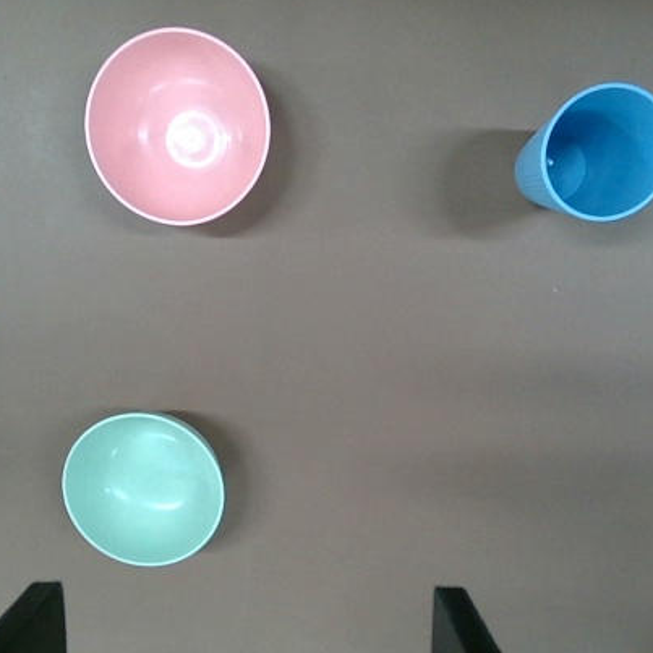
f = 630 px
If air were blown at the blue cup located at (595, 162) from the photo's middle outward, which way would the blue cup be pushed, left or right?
right
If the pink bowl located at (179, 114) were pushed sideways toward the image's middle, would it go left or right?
right
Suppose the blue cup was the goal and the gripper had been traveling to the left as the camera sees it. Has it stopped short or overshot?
overshot
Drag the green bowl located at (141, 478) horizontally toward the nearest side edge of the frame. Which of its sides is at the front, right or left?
left
